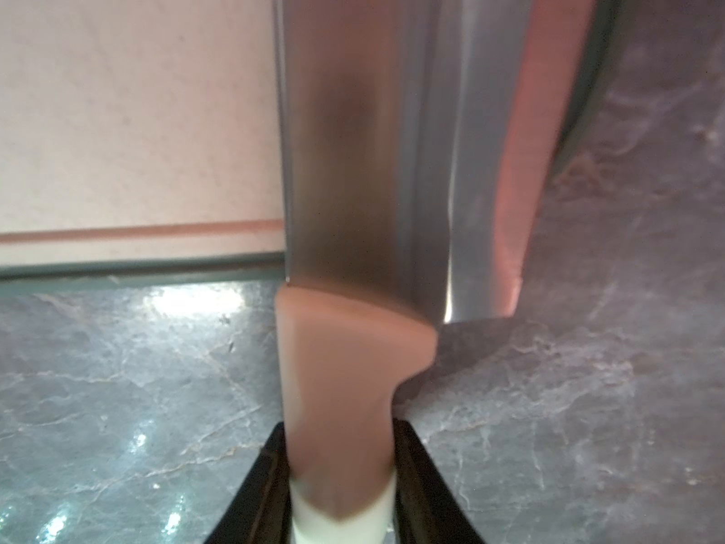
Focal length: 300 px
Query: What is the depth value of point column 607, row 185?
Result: about 7.3 cm
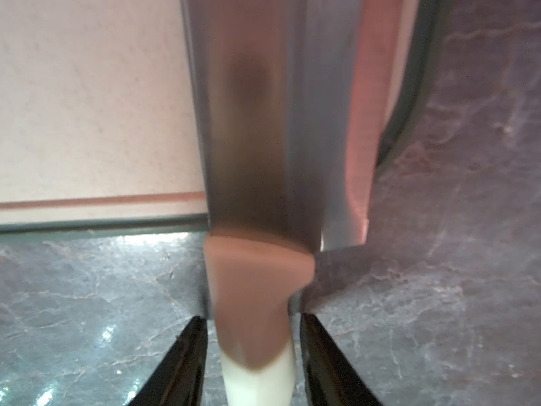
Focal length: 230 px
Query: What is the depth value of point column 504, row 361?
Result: about 13.2 cm
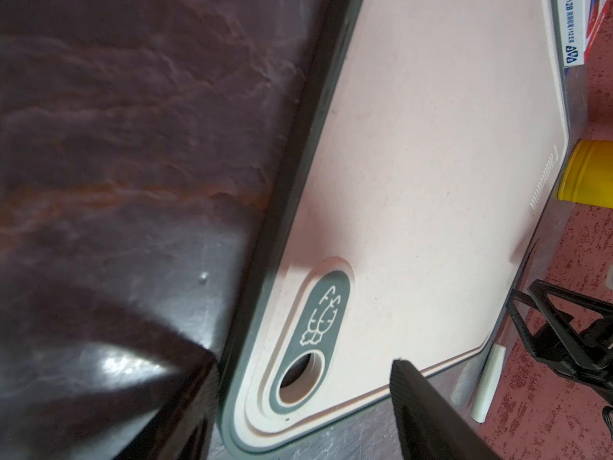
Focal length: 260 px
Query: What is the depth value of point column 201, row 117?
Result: about 7.1 cm
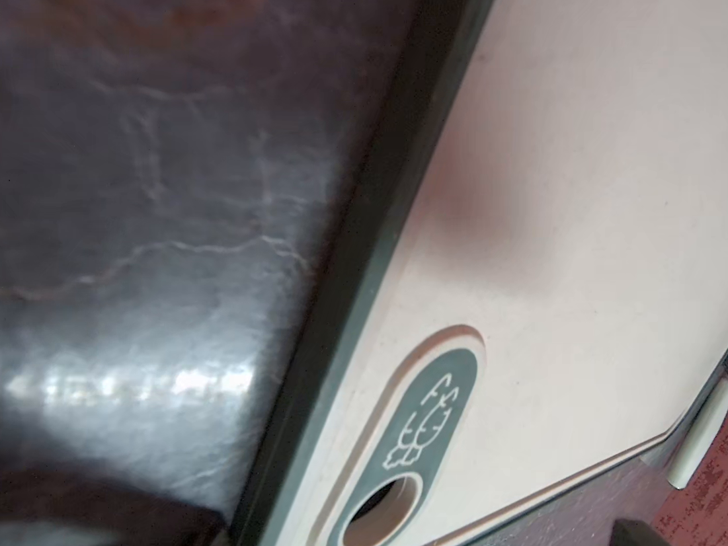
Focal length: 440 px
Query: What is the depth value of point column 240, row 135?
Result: about 6.7 cm
